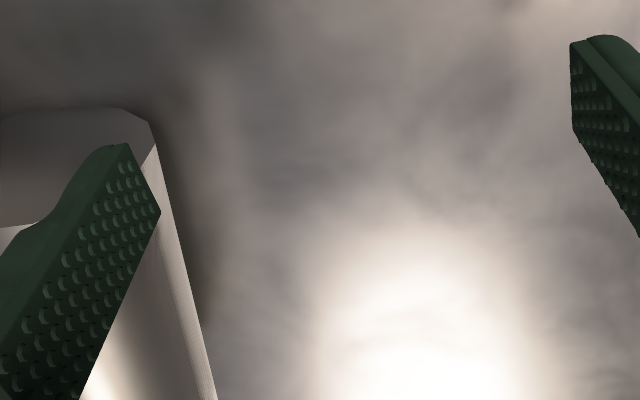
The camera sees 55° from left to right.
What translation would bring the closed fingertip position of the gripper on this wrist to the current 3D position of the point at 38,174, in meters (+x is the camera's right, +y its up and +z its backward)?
(-0.084, -0.008, -0.024)

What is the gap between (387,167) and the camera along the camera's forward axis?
0.689 ft

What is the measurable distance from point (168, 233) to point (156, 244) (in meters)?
0.01

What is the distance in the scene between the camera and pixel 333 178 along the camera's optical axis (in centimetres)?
21.4

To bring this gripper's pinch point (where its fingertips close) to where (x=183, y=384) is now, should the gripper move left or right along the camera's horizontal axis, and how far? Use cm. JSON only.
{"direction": "left", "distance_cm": 5.3}

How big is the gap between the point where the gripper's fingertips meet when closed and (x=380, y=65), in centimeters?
5.3

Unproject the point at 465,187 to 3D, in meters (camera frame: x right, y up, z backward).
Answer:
(0.050, 0.004, -0.212)

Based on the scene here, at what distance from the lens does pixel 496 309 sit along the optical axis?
244 mm

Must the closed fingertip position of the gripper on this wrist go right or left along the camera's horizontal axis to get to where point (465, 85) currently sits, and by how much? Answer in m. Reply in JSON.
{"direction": "right", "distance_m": 0.040}

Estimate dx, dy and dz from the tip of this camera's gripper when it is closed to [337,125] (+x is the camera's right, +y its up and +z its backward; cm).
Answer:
(0.0, 0.9, -5.7)

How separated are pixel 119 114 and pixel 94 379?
0.08 meters

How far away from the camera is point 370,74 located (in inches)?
7.52

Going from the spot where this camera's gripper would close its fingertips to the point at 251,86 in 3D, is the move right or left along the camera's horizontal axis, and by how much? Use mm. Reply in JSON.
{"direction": "left", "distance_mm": 28}

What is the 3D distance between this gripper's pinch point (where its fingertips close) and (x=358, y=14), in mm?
53

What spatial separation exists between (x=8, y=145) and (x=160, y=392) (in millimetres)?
92

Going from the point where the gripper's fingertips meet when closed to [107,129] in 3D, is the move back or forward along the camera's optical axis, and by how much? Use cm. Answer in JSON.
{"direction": "forward", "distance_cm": 4.5}

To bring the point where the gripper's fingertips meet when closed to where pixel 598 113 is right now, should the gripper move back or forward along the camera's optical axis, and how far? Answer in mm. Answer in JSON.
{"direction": "back", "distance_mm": 27}

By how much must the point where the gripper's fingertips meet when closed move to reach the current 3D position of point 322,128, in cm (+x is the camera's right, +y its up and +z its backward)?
(-0.5, 0.9, -5.8)

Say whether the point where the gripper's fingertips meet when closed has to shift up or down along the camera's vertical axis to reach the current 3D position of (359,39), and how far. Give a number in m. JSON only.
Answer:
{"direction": "up", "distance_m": 0.033}

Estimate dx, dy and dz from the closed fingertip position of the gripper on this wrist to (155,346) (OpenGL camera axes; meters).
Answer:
(-0.058, -0.061, -0.048)
